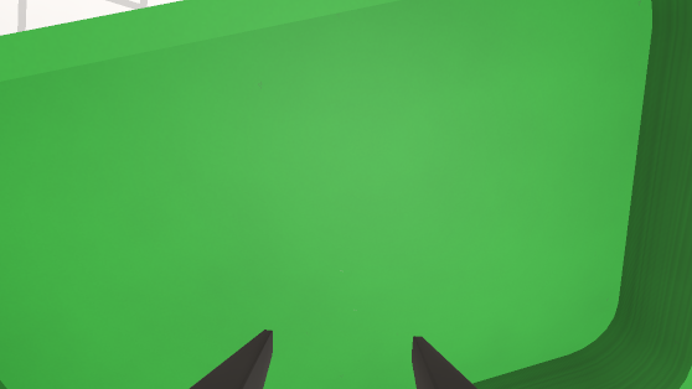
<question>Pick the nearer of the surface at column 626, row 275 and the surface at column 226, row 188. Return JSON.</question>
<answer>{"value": "surface at column 226, row 188"}</answer>
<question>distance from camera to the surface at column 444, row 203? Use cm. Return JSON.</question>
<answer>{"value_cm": 14.4}</answer>
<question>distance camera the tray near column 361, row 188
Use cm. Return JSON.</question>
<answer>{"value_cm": 13.6}</answer>
